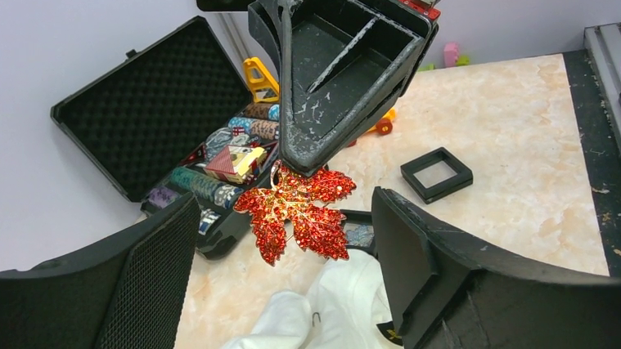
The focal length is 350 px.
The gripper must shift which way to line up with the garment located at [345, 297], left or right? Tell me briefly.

Right, that's it.

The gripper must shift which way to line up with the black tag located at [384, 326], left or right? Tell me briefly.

Right, that's it.

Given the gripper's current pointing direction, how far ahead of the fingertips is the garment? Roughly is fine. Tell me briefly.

1 in more.

